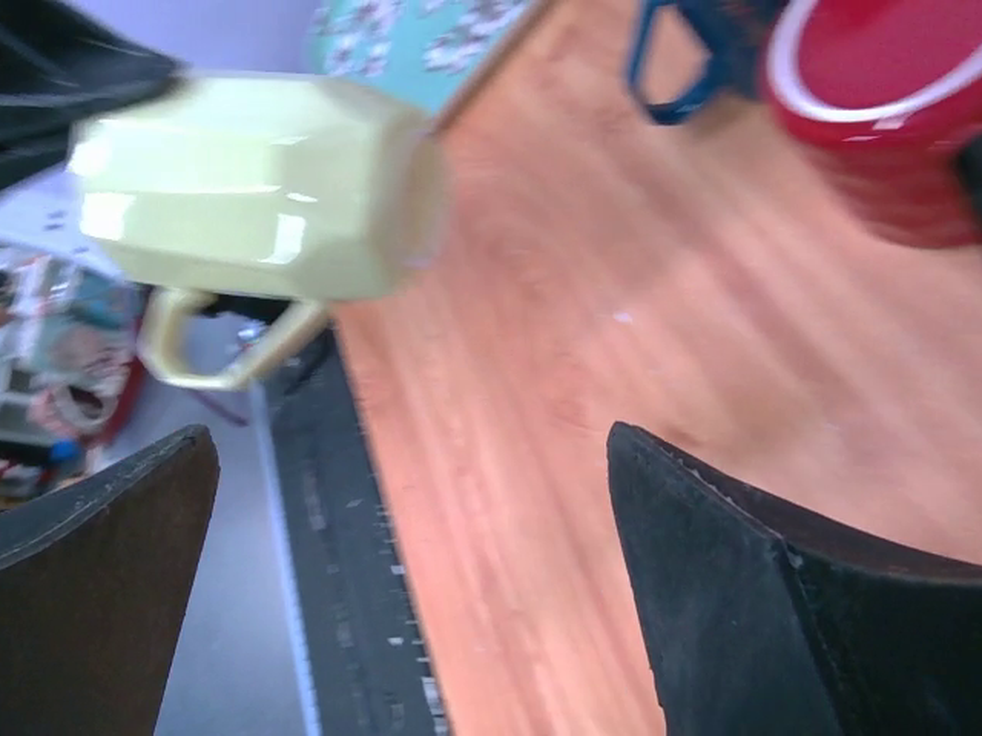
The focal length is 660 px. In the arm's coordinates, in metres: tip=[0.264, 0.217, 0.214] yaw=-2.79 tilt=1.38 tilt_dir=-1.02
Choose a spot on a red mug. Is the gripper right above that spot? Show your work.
Red mug: at (913, 85)
Where the gripper would land: (750, 542)
Error right in the picture ≈ 0.106 m
Error up in the picture ≈ 0.109 m
Picture right, in the arm's axes = (cos(yaw), sin(yaw)) = (cos(-2.79), sin(-2.79)) = (-0.939, -0.344)
Picture up, in the arm's axes = (-sin(yaw), cos(yaw)) = (0.344, -0.939)
Move = error right × picture right + error up × picture up = 0.106 × (-0.939, -0.344) + 0.109 × (0.344, -0.939) = (-0.062, -0.139) m
Target = tip + move = (0.264, 0.217) + (-0.062, -0.139) = (0.202, 0.078) m
Distance to move = √((-0.062)² + (-0.139)²) = 0.152 m
Lined up (within 0.02 m)? 0.152 ≥ 0.02, so no
